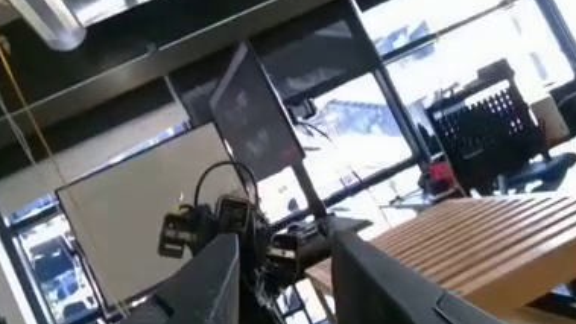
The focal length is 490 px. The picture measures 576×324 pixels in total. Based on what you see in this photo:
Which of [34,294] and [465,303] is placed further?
[34,294]

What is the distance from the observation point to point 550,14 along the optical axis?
3.951m

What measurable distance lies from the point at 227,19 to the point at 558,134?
226.1 cm

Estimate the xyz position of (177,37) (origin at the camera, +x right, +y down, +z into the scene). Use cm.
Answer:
(-81.0, -90.5, 351.6)

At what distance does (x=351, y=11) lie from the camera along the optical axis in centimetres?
382.4

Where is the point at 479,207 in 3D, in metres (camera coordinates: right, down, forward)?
(0.238, 0.057, 0.641)

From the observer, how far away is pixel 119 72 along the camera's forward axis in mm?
3433

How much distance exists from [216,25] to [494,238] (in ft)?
10.940

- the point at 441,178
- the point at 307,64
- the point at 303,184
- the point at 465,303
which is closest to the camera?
the point at 465,303

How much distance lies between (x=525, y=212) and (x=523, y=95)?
2.577 m

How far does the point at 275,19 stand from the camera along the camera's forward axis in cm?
363.6

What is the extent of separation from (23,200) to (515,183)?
331.4 centimetres

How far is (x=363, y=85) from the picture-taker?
382.3 centimetres

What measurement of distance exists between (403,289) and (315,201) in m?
1.521

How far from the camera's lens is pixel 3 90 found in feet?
10.750

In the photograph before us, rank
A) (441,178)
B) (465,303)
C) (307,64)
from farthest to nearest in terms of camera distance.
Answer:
(307,64) > (441,178) > (465,303)

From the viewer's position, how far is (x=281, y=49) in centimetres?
374.3

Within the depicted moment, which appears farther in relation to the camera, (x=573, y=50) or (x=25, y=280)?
(x=573, y=50)

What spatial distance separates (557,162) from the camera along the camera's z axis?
3363mm

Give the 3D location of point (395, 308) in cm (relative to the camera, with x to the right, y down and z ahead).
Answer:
(1.5, 2.1, 7.3)

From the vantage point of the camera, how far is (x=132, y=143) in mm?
3498

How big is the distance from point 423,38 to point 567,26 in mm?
1084

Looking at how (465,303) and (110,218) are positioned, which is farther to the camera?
(110,218)
